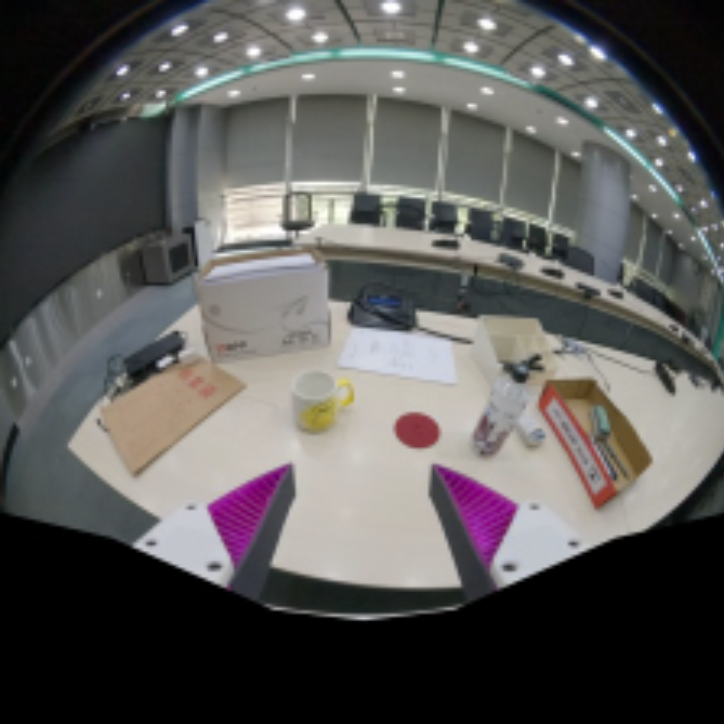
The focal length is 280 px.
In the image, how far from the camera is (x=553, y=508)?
1.232ft

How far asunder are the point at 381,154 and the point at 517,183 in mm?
2775

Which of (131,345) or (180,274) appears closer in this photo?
(131,345)

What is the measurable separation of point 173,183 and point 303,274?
4.339 meters

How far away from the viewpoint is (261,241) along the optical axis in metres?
4.570

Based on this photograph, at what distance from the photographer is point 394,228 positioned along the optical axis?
252.2 cm

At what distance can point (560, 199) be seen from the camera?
13.681 feet

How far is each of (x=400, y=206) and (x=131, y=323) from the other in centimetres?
433.5

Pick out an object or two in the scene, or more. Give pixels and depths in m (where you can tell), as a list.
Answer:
- brown box (521, 342): 0.683 m
- white table (358, 472): 0.455 m
- red round mat (413, 426): 0.544 m
- orange carton (592, 436)
- brown cardboard sheet (167, 410): 0.516 m
- white box (264, 306): 0.624 m

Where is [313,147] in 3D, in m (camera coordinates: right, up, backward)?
(-0.869, 3.763, -3.858)

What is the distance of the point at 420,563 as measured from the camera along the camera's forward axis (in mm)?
323

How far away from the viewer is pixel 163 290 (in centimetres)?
301.0

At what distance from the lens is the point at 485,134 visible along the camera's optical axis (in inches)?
141.71

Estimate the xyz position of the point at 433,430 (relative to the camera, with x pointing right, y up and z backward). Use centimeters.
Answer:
(14.1, -13.5, -54.0)

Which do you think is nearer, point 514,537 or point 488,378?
point 514,537

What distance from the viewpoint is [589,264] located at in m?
2.663

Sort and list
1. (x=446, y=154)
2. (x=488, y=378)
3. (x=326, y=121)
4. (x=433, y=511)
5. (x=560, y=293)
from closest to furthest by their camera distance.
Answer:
(x=433, y=511) < (x=488, y=378) < (x=560, y=293) < (x=326, y=121) < (x=446, y=154)

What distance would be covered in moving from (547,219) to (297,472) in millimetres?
6608
